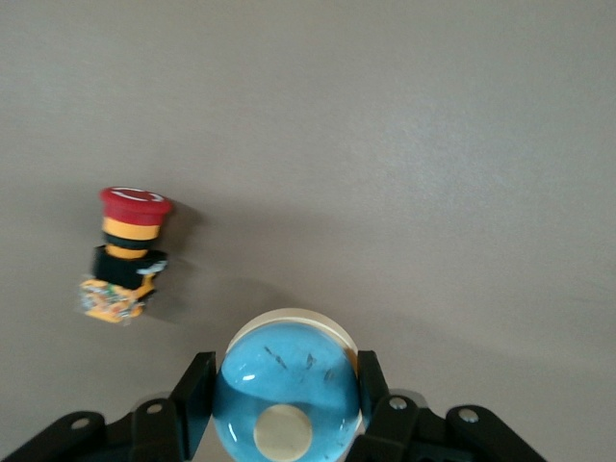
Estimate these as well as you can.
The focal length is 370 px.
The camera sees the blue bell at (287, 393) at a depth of 13.0 cm.
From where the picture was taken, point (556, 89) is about 21.9 cm away.
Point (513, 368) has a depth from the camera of 23.8 cm.
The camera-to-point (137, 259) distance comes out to 21.9 cm.
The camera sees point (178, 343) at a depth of 24.8 cm.
